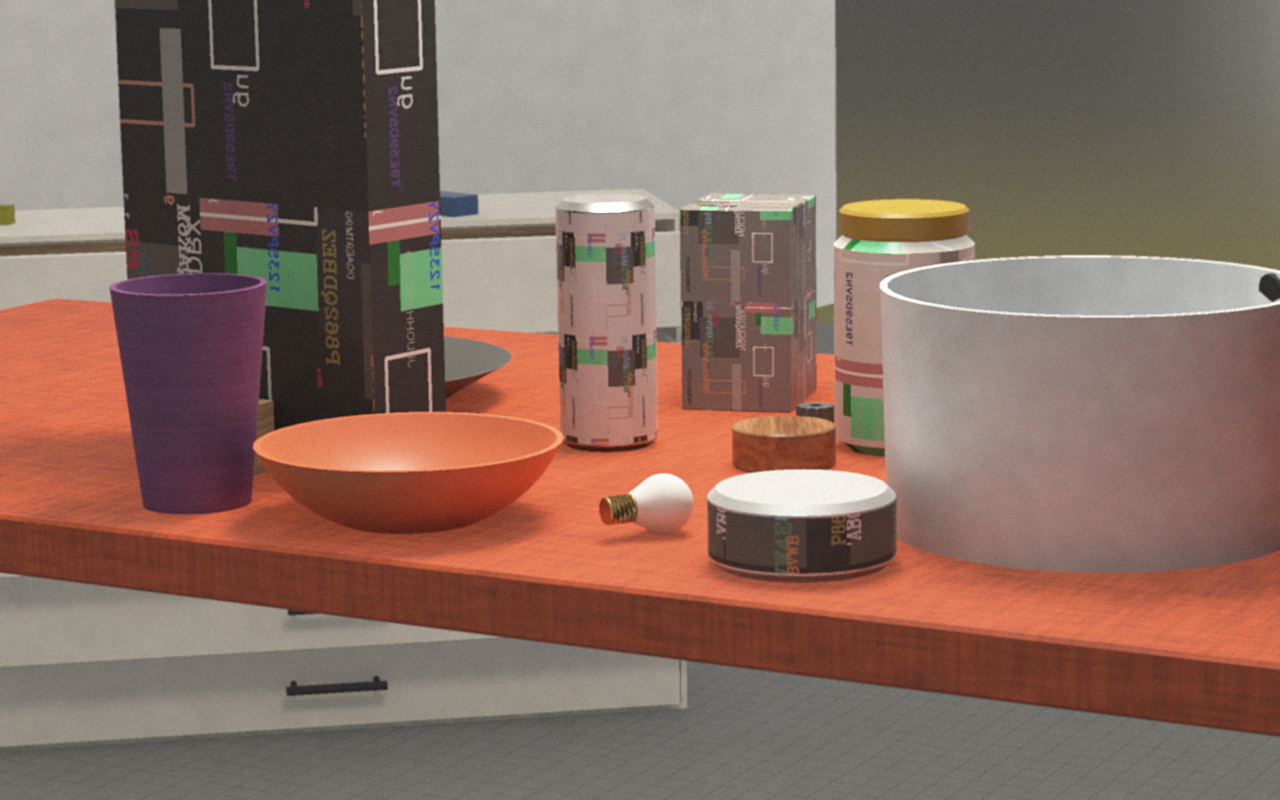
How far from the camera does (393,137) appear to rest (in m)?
1.575

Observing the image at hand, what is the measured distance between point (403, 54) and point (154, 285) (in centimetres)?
17.2

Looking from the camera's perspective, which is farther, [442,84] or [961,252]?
[442,84]

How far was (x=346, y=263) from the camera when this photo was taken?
1580 mm

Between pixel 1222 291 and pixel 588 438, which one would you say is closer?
pixel 1222 291

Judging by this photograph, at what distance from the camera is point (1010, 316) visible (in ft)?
4.476

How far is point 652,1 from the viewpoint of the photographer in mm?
6102

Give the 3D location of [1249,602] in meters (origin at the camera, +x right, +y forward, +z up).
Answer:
(0.259, 1.318, -0.086)

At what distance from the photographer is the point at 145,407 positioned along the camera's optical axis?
151.5cm

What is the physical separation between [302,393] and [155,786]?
6.016 ft

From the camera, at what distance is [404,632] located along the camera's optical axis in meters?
3.458

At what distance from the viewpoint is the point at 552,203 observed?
3.639 metres

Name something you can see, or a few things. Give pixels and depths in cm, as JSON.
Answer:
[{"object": "box", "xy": [748, 302], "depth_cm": 176.1}, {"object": "bulb", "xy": [651, 505], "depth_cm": 145.0}]

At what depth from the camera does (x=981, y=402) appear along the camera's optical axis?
1.380 metres

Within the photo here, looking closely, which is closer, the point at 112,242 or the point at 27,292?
the point at 27,292

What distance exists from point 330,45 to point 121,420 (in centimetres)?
31.8

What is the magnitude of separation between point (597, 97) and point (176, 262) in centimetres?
435.7

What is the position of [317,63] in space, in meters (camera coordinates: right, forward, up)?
(-0.163, 1.571, 0.170)
